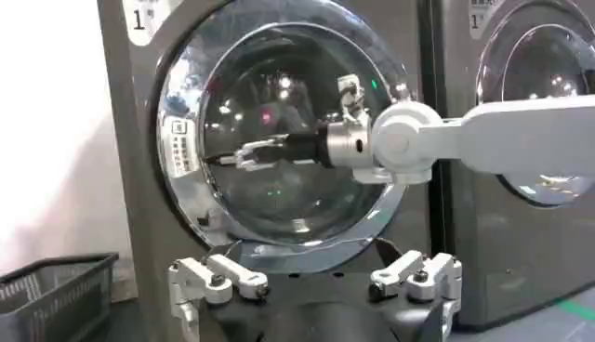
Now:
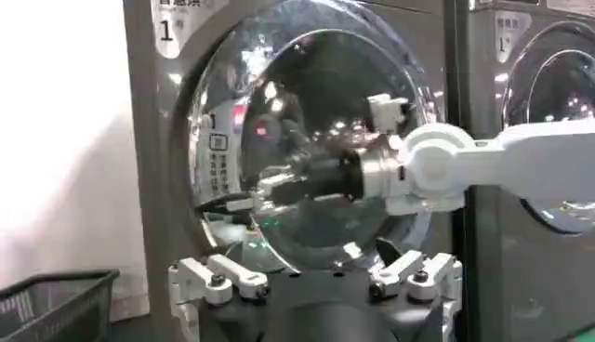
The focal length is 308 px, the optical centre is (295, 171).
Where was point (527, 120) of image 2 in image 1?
[502, 97]
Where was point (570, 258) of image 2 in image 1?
[547, 230]
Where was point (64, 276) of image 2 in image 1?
[67, 261]
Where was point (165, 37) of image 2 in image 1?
[137, 26]
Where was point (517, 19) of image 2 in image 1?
out of view
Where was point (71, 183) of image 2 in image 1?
[69, 173]
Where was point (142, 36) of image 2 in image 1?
[115, 26]
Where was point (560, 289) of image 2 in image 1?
[537, 260]
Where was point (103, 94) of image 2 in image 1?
[95, 85]
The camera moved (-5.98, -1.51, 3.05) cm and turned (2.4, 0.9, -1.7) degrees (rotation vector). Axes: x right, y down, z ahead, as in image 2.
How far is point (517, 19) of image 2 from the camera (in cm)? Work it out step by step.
Same point in image 1: out of view, so can't triangulate
Depth ≈ 75.6 cm
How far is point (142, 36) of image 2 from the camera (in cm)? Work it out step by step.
Same point in image 1: (115, 26)
Lens distortion: small
Without the rotation = (115, 26) rotated by (-2.4, -0.9, 1.7) degrees = (116, 35)
Shift in x = 116 − 142 = -26 px
Pixels from centre = 116 − 295 = -179 px
Depth = (focal length × move right − pixels from centre × move ahead) / shift = (308 × (-5.98) − (-179) × 3.05) / (-26) = (-1841.84 − (-545.95)) / (-26) = -1295.89 / (-26) = 49.8 cm
